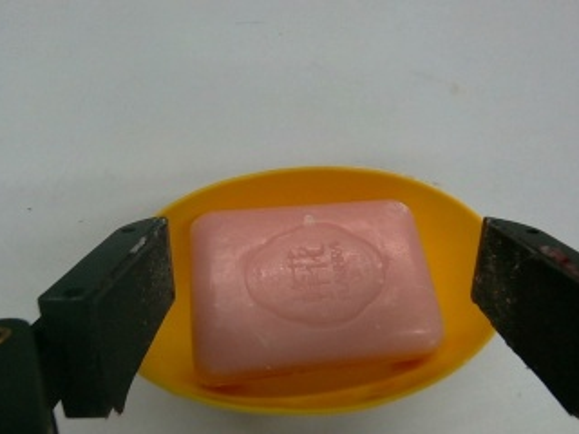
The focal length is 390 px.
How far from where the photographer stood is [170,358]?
0.110m

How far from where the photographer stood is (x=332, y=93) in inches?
8.89

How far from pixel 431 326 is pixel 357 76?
16.5cm

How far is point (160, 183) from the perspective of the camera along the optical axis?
18.9 cm

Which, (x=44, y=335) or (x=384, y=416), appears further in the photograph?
(x=384, y=416)

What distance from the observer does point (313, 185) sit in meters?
0.137

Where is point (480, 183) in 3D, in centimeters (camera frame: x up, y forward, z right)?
(1.8, 21.0, 10.2)

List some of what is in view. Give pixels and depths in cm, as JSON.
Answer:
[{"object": "shallow orange-yellow dish", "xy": [453, 228], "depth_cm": 14.0}]

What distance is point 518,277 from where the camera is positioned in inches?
3.24

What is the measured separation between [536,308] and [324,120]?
159 millimetres

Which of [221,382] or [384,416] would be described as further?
[384,416]

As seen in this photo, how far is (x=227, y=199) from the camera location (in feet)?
0.432

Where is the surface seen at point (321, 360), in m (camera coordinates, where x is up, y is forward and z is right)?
(-0.041, 0.111, 0.009)

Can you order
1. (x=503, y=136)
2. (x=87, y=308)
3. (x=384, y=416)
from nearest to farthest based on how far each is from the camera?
(x=87, y=308)
(x=384, y=416)
(x=503, y=136)

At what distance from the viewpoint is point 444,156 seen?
216 mm

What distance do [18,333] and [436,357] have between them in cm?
10.7

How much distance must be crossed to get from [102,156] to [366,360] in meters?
0.156

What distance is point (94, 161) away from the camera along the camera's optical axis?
190mm
